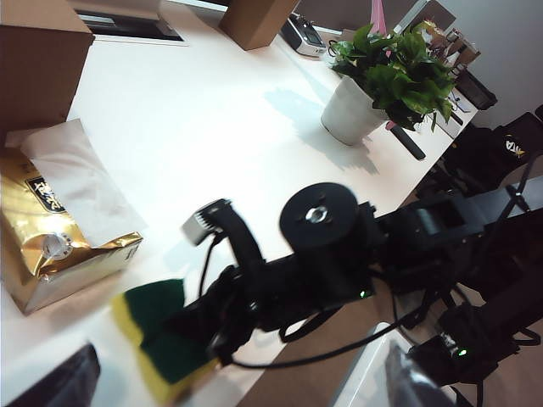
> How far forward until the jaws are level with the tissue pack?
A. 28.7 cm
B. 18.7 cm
B
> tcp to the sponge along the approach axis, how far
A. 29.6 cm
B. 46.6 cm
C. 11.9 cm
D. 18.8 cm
D
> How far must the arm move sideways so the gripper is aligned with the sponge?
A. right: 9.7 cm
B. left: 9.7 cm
B
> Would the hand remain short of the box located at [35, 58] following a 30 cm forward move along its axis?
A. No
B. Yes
A
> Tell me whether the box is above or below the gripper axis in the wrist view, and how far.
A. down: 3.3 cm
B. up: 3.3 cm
B
